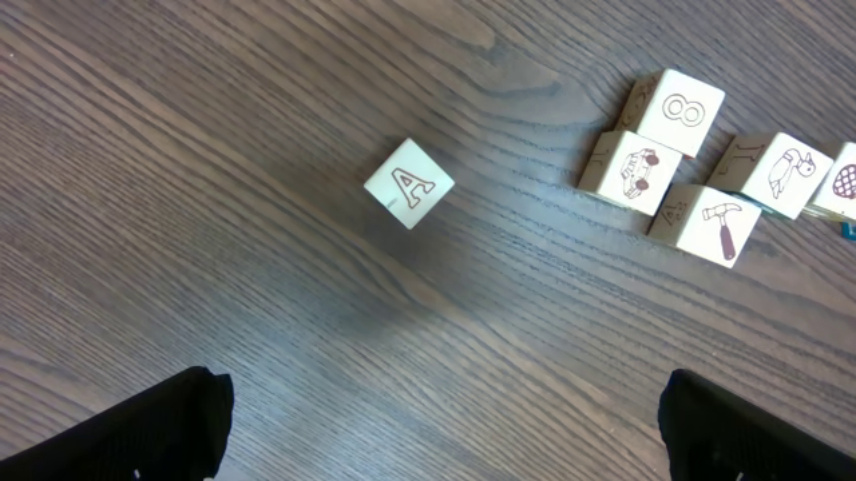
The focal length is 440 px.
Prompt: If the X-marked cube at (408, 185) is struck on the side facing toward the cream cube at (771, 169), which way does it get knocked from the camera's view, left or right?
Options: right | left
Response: left

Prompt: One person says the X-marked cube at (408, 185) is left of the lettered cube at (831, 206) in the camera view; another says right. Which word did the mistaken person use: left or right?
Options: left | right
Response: right

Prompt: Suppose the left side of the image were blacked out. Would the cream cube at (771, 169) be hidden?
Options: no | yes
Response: no

